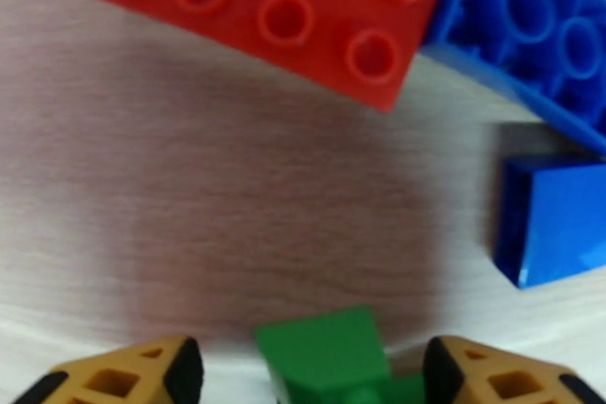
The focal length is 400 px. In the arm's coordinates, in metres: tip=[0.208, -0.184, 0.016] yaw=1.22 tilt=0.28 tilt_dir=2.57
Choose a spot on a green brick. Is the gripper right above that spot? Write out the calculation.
Green brick: at (325, 357)
Going straight down, the gripper lands at: (319, 356)
Offset right in the picture ≈ 0.001 m
Offset up in the picture ≈ 0.004 m
Picture right, in the arm's axes = (cos(yaw), sin(yaw)) = (cos(1.22), sin(1.22)) = (0.344, 0.939)
Picture up, in the arm's axes = (-sin(yaw), cos(yaw)) = (-0.939, 0.344)
Move = offset right * picture right + offset up * picture up = 0.001 * (0.344, 0.939) + 0.004 * (-0.939, 0.344) = (-0.003, 0.002) m
Goal = tip + move = (0.208, -0.184) + (-0.003, 0.002) = (0.205, -0.182) m
Length of the move = sqrt((-0.003)^2 + 0.002^2) = 0.004 m
Lined up (within 0.02 m)? 0.004 < 0.02, so yes
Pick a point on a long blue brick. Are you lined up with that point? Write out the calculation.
Long blue brick: at (541, 49)
Going straight down, the gripper lands at: (319, 356)
Offset right in the picture ≈ 0.044 m
Offset up in the picture ≈ 0.076 m
Picture right, in the arm's axes = (cos(yaw), sin(yaw)) = (cos(1.22), sin(1.22)) = (0.344, 0.939)
Picture up, in the arm's axes = (-sin(yaw), cos(yaw)) = (-0.939, 0.344)
Move = offset right * picture right + offset up * picture up = 0.044 * (0.344, 0.939) + 0.076 * (-0.939, 0.344) = (-0.056, 0.067) m
Goal = tip + move = (0.208, -0.184) + (-0.056, 0.067) = (0.152, -0.117) m
Length of the move = sqrt((-0.056)^2 + 0.067^2) = 0.087 m
Lined up (within 0.02 m)? 0.087 >= 0.02, so no
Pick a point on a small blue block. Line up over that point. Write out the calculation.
Small blue block: at (560, 216)
Going straight down, the gripper lands at: (319, 356)
Offset right in the picture ≈ 0.058 m
Offset up in the picture ≈ 0.037 m
Picture right, in the arm's axes = (cos(yaw), sin(yaw)) = (cos(1.22), sin(1.22)) = (0.344, 0.939)
Picture up, in the arm's axes = (-sin(yaw), cos(yaw)) = (-0.939, 0.344)
Move = offset right * picture right + offset up * picture up = 0.058 * (0.344, 0.939) + 0.037 * (-0.939, 0.344) = (-0.015, 0.067) m
Goal = tip + move = (0.208, -0.184) + (-0.015, 0.067) = (0.193, -0.117) m
Length of the move = sqrt((-0.015)^2 + 0.067^2) = 0.069 m
Lined up before the move (within 0.02 m)? 0.069 >= 0.02, so no
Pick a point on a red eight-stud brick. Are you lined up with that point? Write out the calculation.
Red eight-stud brick: at (269, 10)
Going straight down, the gripper lands at: (319, 356)
Offset right in the picture ≈ -0.010 m
Offset up in the picture ≈ 0.078 m
Picture right, in the arm's axes = (cos(yaw), sin(yaw)) = (cos(1.22), sin(1.22)) = (0.344, 0.939)
Picture up, in the arm's axes = (-sin(yaw), cos(yaw)) = (-0.939, 0.344)
Move = offset right * picture right + offset up * picture up = -0.010 * (0.344, 0.939) + 0.078 * (-0.939, 0.344) = (-0.077, 0.017) m
Goal = tip + move = (0.208, -0.184) + (-0.077, 0.017) = (0.131, -0.167) m
Length of the move = sqrt((-0.077)^2 + 0.017^2) = 0.079 m
Lined up (within 0.02 m)? 0.079 >= 0.02, so no
